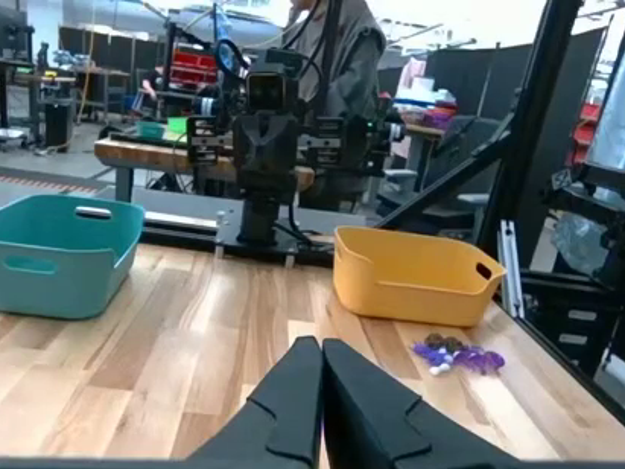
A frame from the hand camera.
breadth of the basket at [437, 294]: 0.201m
